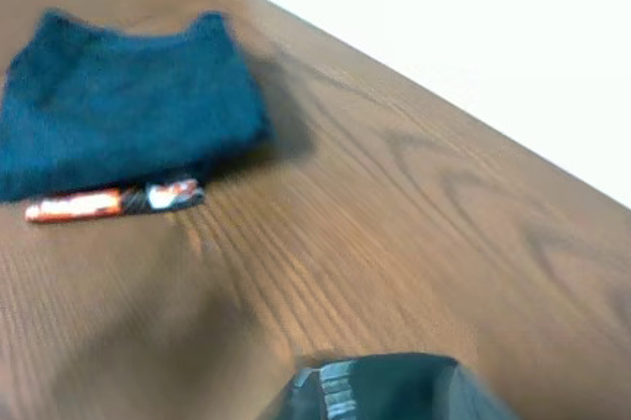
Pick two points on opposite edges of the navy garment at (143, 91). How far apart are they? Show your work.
True size ≈ 27.8 cm
Opposite edges: (1, 109), (251, 78)
Apparent size = √((251 - 1)² + (109 - 78)²) = 252 px
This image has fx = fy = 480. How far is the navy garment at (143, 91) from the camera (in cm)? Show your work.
Depth = focal length · true size / apparent size = 480 · 27.8 / 252 = 53.0 cm
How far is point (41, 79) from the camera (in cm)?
54.7
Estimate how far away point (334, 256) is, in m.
0.450
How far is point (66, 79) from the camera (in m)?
0.551
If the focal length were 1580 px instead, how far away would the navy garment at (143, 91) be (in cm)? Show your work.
Depth = focal length · true size / apparent size = 1580 · 27.8 / 252 = 174.3 cm
